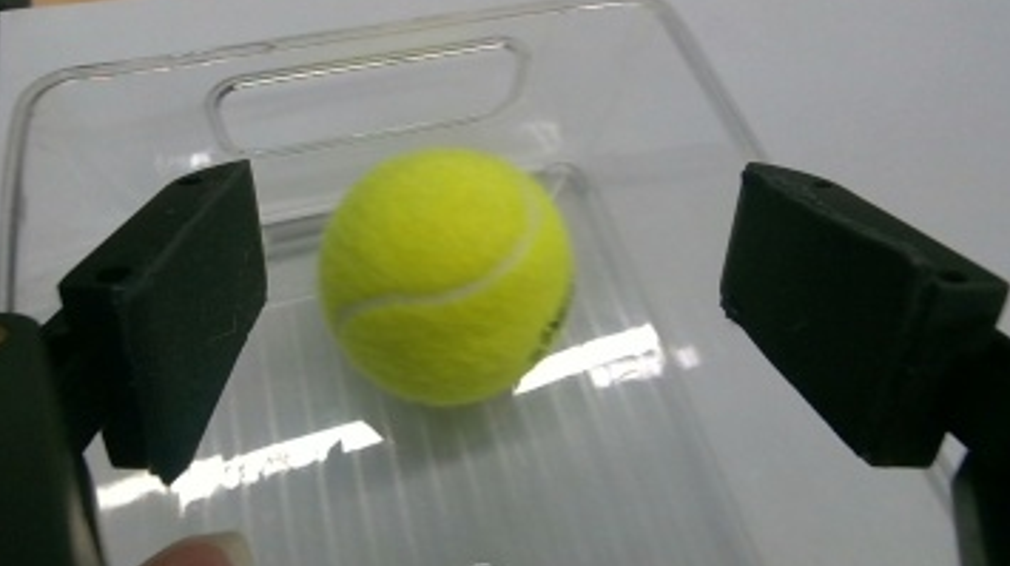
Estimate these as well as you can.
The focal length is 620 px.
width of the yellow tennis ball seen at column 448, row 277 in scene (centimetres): 6
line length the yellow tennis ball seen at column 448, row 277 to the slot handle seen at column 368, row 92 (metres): 0.13
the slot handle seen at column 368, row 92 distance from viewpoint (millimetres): 238
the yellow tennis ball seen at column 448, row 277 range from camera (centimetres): 13
